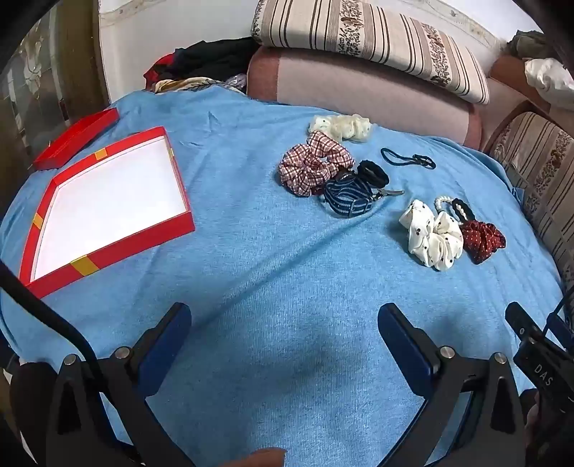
Estimate the camera's range to point x=294, y=305. No need to be exact. Write numbers in words.
One hundred eighty-one millimetres
How far away does point x=304, y=190 sit from the point where this was shot? No need to be exact. Write numbers in words.
Two hundred fifty-nine millimetres
Find the distance between point x=394, y=226 and the camera. No need to be exact. Write numbers in words.
Two hundred fifty-four millimetres
Find the distance between point x=371, y=155 and the camera. No need to be exact. Write numbers in words.
Three hundred fifty-three millimetres
From the camera's point of view, is point x=427, y=181 more than 250 millimetres away? Reply YES or NO.
YES
Judging from the image, how far is point x=458, y=260 from point x=304, y=190? No need to be exact. Write numbers in words.
Two hundred twenty-nine millimetres
